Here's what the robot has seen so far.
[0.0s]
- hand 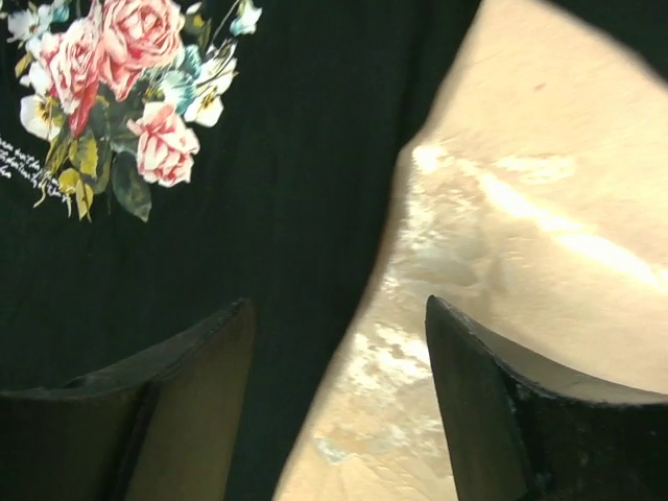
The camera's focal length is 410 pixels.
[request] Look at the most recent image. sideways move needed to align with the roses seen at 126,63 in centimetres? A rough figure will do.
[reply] 14 to the left
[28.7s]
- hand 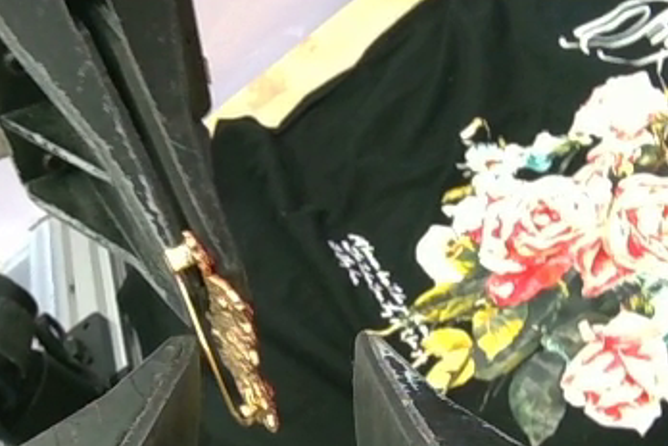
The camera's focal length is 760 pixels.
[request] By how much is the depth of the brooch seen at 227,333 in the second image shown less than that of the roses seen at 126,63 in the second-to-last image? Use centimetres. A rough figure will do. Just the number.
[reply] 12
